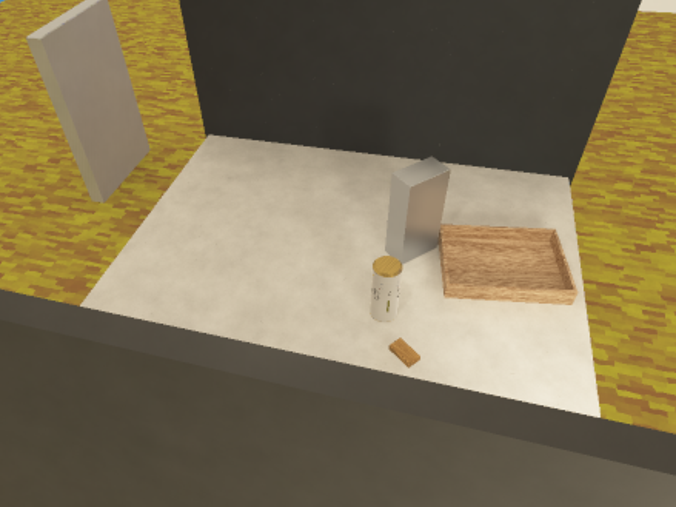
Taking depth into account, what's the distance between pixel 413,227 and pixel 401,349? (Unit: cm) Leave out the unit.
25
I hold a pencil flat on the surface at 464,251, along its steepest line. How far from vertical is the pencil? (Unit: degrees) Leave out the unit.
90
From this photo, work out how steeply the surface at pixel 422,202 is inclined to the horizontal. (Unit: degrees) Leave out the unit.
90
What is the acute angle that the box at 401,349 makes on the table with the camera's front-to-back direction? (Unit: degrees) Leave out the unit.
39
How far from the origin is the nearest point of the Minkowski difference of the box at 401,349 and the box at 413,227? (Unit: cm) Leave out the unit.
20
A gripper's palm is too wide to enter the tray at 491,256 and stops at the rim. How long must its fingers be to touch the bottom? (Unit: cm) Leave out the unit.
3
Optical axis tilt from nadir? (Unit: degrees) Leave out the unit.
46
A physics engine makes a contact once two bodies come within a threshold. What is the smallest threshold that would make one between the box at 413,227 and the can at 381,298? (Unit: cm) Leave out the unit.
11
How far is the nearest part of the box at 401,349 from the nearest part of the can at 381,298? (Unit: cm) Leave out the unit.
5
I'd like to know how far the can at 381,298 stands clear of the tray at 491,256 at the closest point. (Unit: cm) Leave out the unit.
10
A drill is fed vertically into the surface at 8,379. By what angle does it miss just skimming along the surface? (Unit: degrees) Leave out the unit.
0
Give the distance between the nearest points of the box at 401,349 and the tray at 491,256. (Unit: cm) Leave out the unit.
14
